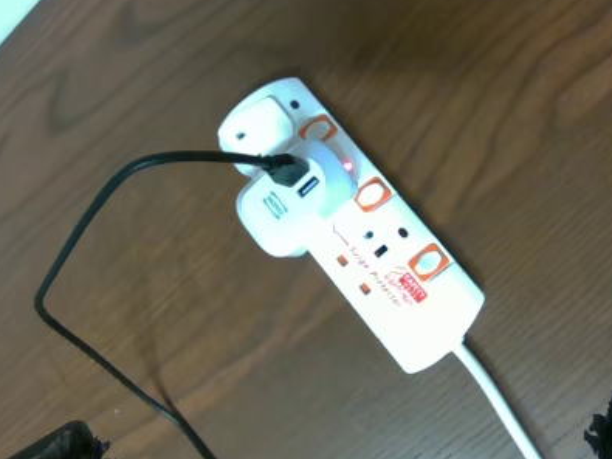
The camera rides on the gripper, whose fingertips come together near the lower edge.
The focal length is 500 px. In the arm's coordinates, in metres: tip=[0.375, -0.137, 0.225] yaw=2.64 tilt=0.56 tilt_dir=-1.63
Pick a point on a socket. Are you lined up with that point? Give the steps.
Socket: at (361, 244)
Where the gripper would land: (427, 350)
Gap right in the image ≈ -0.039 m
Gap up in the image ≈ 0.064 m
Image right, in the arm's axes = (cos(yaw), sin(yaw)) = (cos(2.64), sin(2.64)) = (-0.877, 0.481)
Image up, in the arm's axes = (-sin(yaw), cos(yaw)) = (-0.481, -0.877)
Move = gap right * image right + gap up * image up = -0.039 * (-0.877, 0.481) + 0.064 * (-0.481, -0.877) = (0.003, -0.075) m
Goal = tip + move = (0.375, -0.137) + (0.003, -0.075) = (0.378, -0.212) m
Distance to move = sqrt(0.003^2 + (-0.075)^2) = 0.075 m
Lined up (within 0.02 m)? 0.075 >= 0.02, so no
